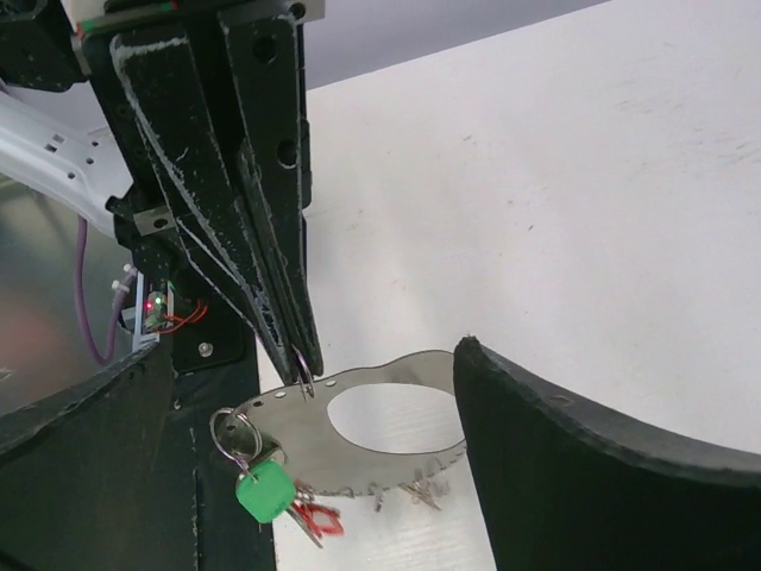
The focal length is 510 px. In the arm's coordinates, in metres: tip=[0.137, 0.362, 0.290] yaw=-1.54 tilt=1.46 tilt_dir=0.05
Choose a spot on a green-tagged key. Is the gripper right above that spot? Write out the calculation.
Green-tagged key: at (264, 490)
Spot straight below the gripper: (405, 513)
Offset right in the picture ≈ -0.038 m
Offset up in the picture ≈ -0.022 m (measured in the arm's xy plane; from this camera angle, the point appears above the landing spot)
Picture right, in the arm's axes = (cos(yaw), sin(yaw)) = (cos(-1.54), sin(-1.54)) = (0.031, -1.000)
Picture up, in the arm's axes = (-sin(yaw), cos(yaw)) = (1.000, 0.031)
Move = offset right × picture right + offset up × picture up = -0.038 × (0.031, -1.000) + (-0.022) × (1.000, 0.031) = (-0.023, 0.037) m
Goal = tip + move = (0.137, 0.362) + (-0.023, 0.037) = (0.114, 0.399) m
Distance to move = √((-0.023)² + 0.037²) = 0.044 m
Lined up (within 0.02 m)? 0.044 ≥ 0.02, so no
